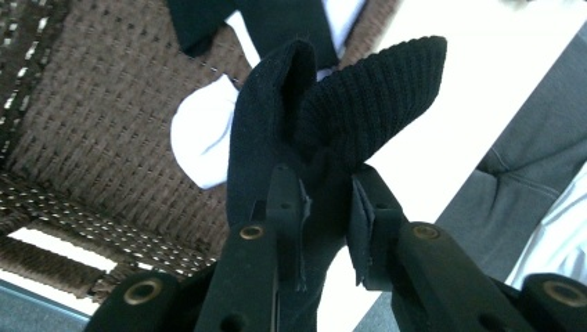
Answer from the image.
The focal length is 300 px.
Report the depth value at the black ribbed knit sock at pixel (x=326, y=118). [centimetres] 11.6cm
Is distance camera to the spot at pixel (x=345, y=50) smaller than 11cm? no
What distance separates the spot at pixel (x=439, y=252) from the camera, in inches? 2.6in
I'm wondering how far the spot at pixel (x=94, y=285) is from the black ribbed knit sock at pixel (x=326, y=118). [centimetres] 23.3cm
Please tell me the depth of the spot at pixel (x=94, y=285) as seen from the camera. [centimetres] 23.2cm
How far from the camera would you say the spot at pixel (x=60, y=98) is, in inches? 11.5in
